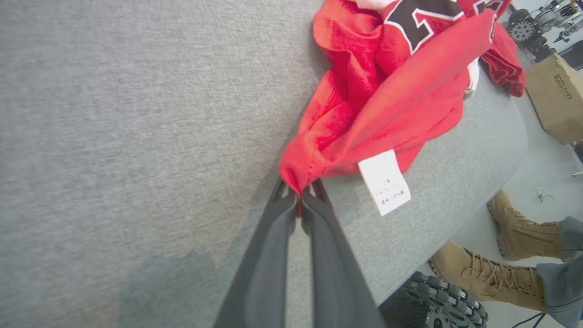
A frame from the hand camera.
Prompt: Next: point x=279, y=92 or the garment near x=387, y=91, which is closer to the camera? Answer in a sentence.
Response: Of point x=279, y=92 and the garment near x=387, y=91, the lower depth value goes to the garment near x=387, y=91.

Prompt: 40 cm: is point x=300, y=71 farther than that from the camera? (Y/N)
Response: N

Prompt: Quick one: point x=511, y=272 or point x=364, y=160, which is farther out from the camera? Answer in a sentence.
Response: Between point x=364, y=160 and point x=511, y=272, the more distant from the lens is point x=511, y=272.

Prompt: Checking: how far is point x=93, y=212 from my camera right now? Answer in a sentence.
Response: Seen from the camera, point x=93, y=212 lies at a depth of 9.6 cm.

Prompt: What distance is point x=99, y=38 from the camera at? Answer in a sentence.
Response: Point x=99, y=38 lies at roughly 11.7 cm from the camera.

